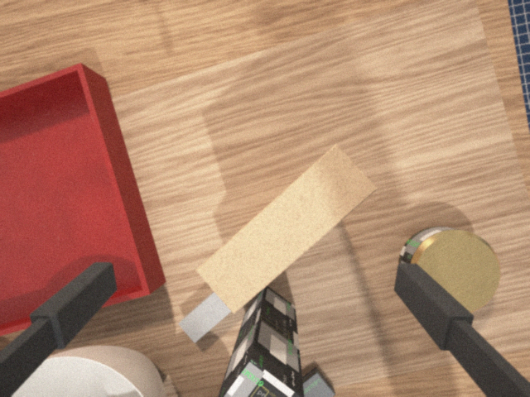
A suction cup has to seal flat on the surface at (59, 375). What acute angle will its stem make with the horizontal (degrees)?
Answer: 31
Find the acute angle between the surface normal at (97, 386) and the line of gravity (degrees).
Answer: 50
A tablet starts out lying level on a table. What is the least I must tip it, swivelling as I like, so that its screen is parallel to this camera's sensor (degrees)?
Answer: 4
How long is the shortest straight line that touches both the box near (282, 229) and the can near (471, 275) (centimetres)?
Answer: 9.8
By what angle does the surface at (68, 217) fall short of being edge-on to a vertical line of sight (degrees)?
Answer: 90
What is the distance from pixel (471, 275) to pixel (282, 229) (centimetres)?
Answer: 22.1
